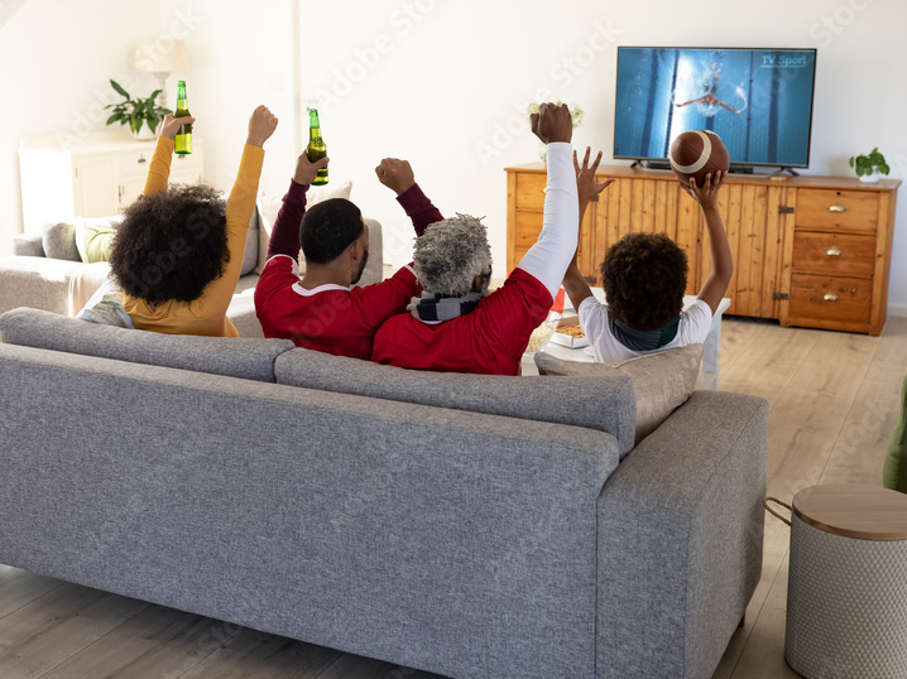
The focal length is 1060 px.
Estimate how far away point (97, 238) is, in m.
4.766
